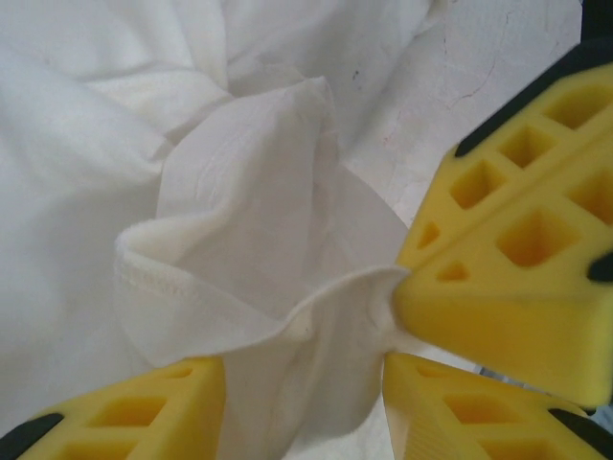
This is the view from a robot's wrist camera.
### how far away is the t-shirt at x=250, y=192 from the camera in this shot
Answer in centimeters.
11.5 centimeters

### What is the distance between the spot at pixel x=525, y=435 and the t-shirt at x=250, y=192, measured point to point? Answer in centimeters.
8.8 centimeters

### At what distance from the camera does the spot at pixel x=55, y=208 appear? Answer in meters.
0.115 meters

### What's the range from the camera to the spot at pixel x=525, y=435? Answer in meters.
0.058 meters

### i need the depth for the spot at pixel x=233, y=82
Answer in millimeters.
156 millimeters

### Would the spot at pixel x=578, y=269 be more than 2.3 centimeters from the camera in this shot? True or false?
true

